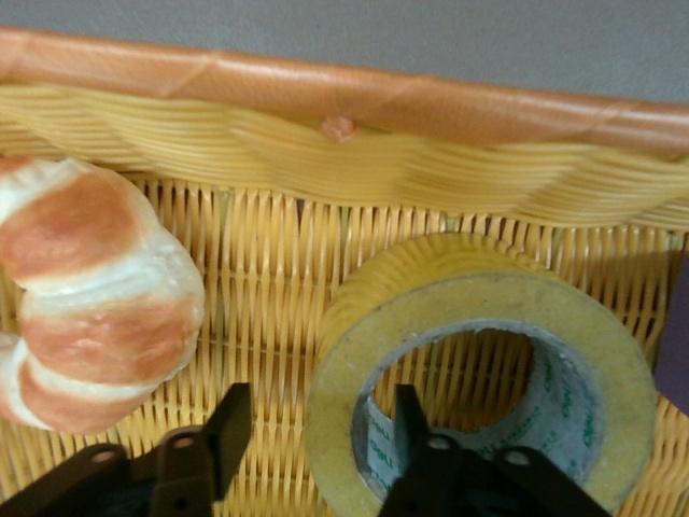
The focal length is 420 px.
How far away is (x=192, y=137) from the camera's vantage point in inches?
4.63

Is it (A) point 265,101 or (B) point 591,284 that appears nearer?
(A) point 265,101

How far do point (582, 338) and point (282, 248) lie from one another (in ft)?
0.353

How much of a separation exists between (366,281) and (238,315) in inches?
2.36

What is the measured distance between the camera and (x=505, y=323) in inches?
4.79

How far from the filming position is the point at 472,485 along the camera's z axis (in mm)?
105

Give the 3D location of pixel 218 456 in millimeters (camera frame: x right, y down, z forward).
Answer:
(-38, 57, 122)

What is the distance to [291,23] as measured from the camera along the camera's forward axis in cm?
14.6

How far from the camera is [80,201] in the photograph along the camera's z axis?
123 mm

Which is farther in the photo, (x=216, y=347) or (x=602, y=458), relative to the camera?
(x=216, y=347)

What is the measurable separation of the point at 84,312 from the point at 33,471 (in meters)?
0.123

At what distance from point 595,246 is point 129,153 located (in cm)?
17.4

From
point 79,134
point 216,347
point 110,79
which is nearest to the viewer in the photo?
point 110,79

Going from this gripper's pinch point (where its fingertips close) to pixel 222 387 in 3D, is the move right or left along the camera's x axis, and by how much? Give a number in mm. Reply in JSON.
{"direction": "left", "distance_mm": 44}

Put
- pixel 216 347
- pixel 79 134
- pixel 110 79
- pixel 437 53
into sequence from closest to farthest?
pixel 110 79 < pixel 79 134 < pixel 437 53 < pixel 216 347

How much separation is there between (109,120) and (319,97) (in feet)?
0.200

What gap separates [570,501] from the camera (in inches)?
3.56

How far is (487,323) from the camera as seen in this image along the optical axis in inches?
4.77

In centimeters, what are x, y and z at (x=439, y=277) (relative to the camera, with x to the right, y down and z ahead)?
(2.7, 0.4, 12.1)

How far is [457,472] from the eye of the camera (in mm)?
103

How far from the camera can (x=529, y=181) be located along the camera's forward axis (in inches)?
4.85

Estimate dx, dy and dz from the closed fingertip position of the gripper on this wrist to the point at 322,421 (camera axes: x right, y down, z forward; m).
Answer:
(0.002, -0.012, -0.033)

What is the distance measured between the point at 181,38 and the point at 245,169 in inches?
2.22

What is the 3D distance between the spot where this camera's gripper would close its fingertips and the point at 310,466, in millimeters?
28

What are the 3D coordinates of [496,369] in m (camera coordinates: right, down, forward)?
(0.065, 0.046, 0.181)

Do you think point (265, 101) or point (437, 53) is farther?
point (437, 53)

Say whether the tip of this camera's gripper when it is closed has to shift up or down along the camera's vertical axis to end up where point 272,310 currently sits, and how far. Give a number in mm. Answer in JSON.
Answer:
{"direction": "up", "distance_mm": 43}
